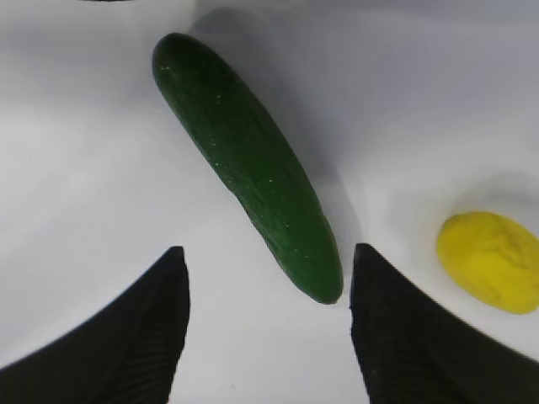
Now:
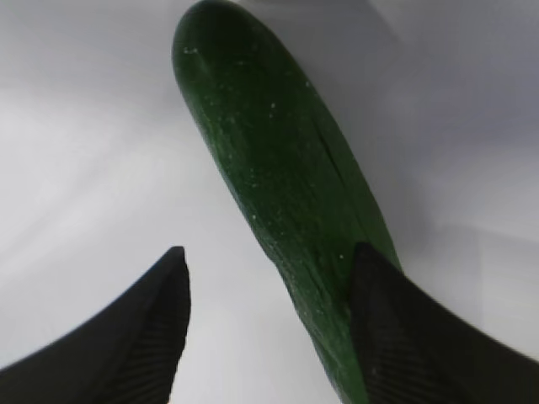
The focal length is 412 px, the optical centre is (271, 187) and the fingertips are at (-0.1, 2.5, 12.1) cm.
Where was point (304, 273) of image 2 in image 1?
[250, 193]
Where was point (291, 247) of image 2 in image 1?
[241, 179]
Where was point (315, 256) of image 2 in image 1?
[255, 181]
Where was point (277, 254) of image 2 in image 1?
[233, 185]
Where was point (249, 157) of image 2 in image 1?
[210, 129]
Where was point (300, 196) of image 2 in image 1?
[242, 147]
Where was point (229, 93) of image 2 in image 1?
[192, 91]
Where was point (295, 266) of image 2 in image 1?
[244, 190]
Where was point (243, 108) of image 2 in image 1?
[201, 100]
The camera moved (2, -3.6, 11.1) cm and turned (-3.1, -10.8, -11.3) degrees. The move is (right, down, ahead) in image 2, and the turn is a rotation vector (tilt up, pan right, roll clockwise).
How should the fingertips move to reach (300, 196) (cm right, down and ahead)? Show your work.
Same point in image 1: (242, 147)
Lens distortion: small
Without the rotation = (242, 147) rotated by (3.1, 10.8, 11.3) degrees = (330, 127)
Disparity in y = 127 - 196 = -69 px
Pixels from centre = 127 - 187 = -60 px
Depth = (focal length * move down - pixels from centre * move ahead) / disparity = (412 * (-3.6) - (-60) * 11.1) / (-69) = (-1483.2 - (-666)) / (-69) = -817.2 / (-69) = 11.8 cm
Right of the camera = (x - centre x) * depth / focal length = (300 - 271) * 11.8 / 412 = 0.8 cm
Down from the camera = (y - centre y) * depth / focal length = (196 - 187) * 11.8 / 412 = 0.3 cm
Offset = (right, down, depth) - fingertips = (0.8, 0.3, 11.8) - (-0.1, 2.5, 12.1) = (0.9, -2.2, -0.3) cm
If I closed now, would that point be between the fingertips? no
